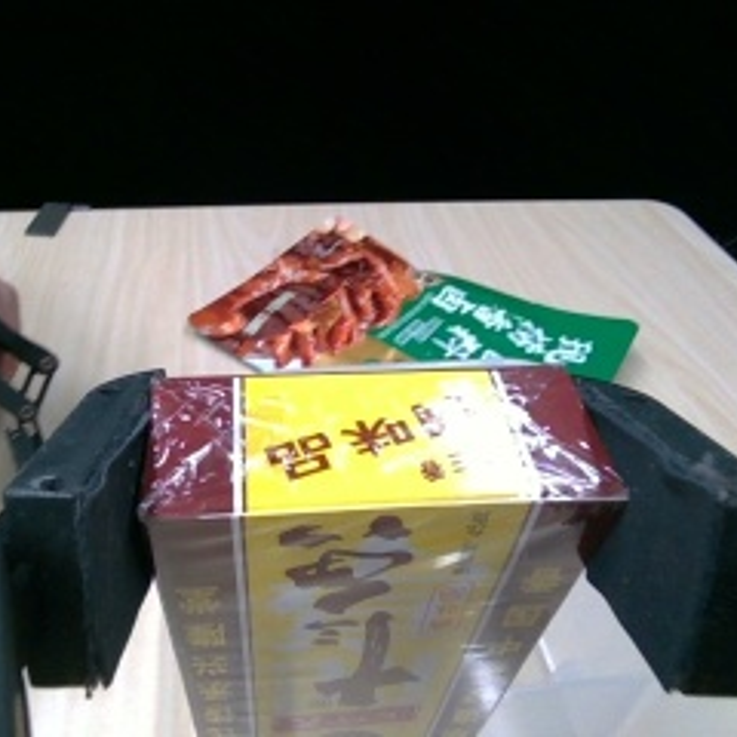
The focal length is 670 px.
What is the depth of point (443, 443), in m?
0.079
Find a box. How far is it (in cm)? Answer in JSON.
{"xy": [382, 508], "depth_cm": 7.3}
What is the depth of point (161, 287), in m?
0.448
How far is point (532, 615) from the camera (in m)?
0.093
